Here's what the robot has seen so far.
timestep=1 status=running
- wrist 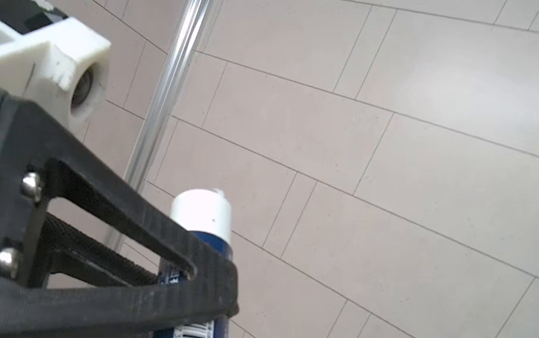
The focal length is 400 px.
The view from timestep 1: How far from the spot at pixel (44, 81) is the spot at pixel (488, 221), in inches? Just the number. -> 22.4
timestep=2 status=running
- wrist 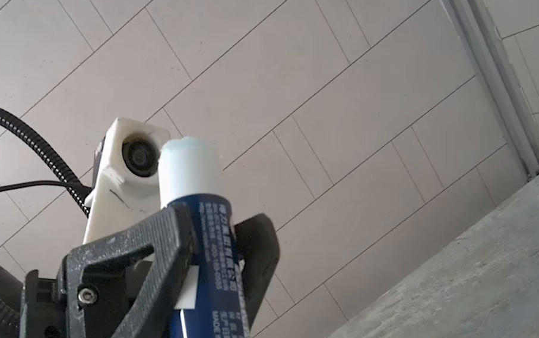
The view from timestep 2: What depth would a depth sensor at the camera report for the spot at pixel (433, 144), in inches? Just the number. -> 29.8
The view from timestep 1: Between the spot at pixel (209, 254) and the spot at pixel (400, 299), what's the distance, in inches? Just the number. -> 21.1
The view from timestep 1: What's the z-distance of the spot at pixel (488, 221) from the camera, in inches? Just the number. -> 22.8
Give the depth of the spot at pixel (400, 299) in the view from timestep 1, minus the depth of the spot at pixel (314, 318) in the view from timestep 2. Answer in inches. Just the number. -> -4.7
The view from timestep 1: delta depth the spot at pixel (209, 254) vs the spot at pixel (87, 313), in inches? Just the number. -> 1.4
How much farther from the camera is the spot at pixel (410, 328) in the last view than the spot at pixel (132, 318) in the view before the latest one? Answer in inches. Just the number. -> 18.6
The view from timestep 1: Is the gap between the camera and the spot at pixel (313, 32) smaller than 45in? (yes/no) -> yes
